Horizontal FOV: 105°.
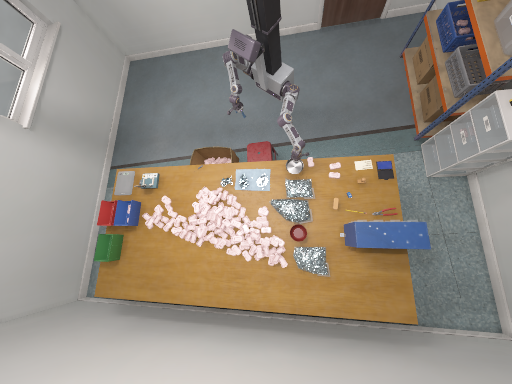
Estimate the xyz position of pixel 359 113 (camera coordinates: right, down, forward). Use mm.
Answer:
(1302, -988, 2488)

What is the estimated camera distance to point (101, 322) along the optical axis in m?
1.917

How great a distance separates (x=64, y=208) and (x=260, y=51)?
2860 mm

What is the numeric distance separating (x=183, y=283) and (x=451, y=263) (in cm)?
258.5

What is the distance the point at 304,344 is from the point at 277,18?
7.441 ft

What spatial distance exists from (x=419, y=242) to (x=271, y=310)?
3.584 ft

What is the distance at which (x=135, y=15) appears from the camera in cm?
274.2

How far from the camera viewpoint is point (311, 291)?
58.33 inches

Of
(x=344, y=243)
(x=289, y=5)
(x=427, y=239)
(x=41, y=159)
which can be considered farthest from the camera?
(x=289, y=5)

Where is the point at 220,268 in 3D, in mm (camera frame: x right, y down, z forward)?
(-295, 636, 1643)

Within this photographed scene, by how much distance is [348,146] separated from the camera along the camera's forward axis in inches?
95.36

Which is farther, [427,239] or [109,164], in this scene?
[109,164]

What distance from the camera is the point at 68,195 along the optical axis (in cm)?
246.4

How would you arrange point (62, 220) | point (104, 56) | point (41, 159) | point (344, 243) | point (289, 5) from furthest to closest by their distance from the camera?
point (104, 56) > point (289, 5) > point (62, 220) > point (41, 159) > point (344, 243)

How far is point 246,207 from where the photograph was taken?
171.6 cm

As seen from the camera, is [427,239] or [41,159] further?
[41,159]

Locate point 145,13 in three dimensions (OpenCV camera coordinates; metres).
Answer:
(-1.517, -2.451, 2.715)

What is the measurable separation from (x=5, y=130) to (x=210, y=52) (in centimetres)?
266.8

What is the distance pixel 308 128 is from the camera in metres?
2.570

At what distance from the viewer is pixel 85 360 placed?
133.9 cm

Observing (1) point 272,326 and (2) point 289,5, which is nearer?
(1) point 272,326

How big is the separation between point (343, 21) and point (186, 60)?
241.3 centimetres

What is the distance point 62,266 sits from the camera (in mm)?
2381
